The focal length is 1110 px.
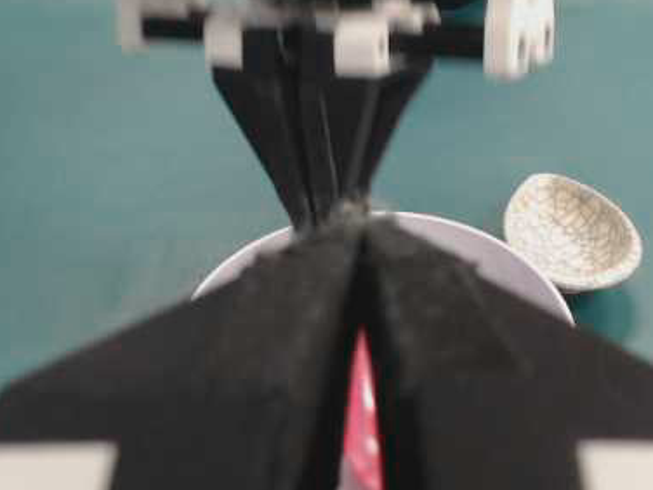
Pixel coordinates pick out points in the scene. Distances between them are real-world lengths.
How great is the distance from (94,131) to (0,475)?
0.578 m

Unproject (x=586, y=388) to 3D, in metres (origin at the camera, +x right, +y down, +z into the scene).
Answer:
(0.015, 0.008, 0.065)

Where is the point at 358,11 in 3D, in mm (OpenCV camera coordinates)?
(9, -64, 299)

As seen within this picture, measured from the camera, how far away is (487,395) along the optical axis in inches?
2.48

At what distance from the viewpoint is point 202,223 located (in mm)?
559

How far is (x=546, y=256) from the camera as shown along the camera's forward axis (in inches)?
20.32

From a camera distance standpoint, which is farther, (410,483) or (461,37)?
(461,37)

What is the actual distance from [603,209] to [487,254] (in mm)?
82

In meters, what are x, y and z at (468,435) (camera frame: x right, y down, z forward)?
(0.008, 0.010, 0.060)

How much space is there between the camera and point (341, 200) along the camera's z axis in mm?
321

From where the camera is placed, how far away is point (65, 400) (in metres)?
0.064

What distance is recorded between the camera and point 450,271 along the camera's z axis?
90 millimetres

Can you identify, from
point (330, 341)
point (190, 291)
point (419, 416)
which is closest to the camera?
point (419, 416)

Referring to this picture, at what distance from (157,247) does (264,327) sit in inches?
18.75

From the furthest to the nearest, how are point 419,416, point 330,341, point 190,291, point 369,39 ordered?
point 190,291 → point 369,39 → point 330,341 → point 419,416

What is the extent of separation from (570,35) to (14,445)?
2.160 feet

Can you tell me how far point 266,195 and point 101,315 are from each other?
0.111 m

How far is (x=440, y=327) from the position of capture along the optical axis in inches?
3.05

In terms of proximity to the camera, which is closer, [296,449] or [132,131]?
[296,449]

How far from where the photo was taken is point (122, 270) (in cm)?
53.5

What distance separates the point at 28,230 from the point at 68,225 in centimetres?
2.0

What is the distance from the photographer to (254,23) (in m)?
0.299

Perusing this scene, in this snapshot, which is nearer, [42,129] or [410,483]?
[410,483]
